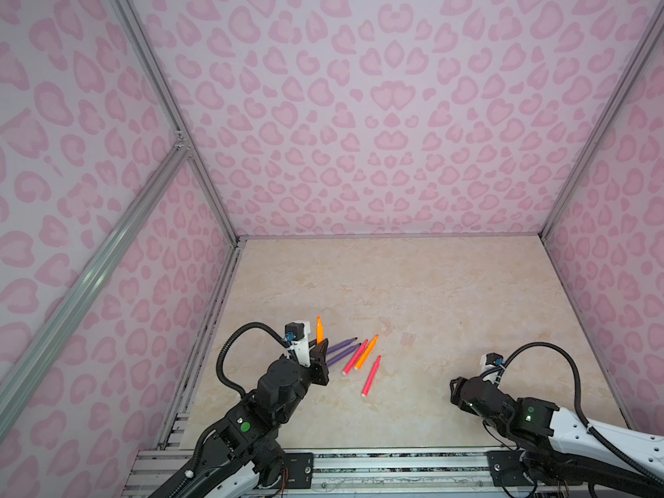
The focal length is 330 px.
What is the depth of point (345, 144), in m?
0.99
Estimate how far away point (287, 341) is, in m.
0.62
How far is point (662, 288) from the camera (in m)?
0.78
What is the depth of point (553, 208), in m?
1.17
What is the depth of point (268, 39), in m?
0.79
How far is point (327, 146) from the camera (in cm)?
99.4
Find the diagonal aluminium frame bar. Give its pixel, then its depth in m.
(32, 346), 0.529 m
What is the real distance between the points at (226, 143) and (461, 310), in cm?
88.2
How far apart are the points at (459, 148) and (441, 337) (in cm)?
57.5
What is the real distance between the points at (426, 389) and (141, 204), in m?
0.84
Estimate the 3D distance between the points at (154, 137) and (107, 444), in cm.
72.3
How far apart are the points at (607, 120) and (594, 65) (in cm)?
15.8
